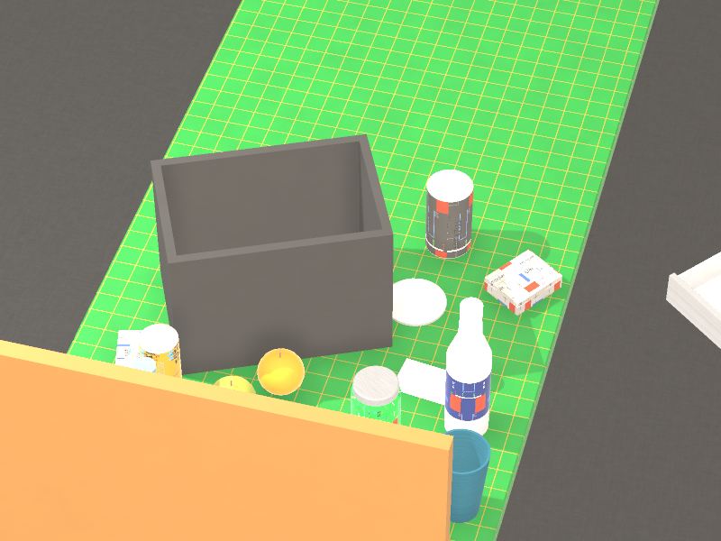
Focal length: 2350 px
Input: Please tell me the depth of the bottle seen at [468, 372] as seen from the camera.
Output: About 3.06 m.
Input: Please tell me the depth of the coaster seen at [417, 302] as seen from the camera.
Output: About 3.33 m.
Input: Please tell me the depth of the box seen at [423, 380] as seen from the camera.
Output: About 3.20 m.
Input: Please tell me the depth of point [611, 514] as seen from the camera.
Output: About 4.19 m.
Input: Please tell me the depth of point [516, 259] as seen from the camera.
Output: About 3.36 m.
